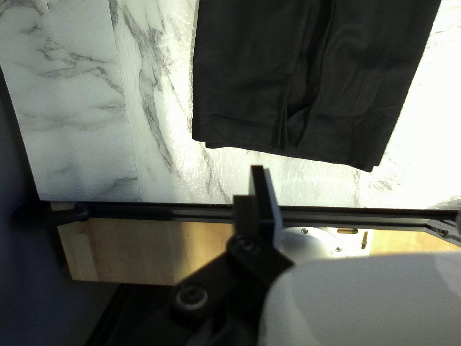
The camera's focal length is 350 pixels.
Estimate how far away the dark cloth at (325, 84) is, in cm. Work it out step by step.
Actual size ≈ 23.7 cm
Endpoints: (193, 84), (409, 85)
Size in pixels = √((409 - 193)² + (85 - 84)²) = 216 px
Distance from the camera = focal length × actual size / size in pixels = 350 × 23.7 / 216 = 38.4 cm
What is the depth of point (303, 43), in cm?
37.8
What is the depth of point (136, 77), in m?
0.426
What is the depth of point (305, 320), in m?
0.070
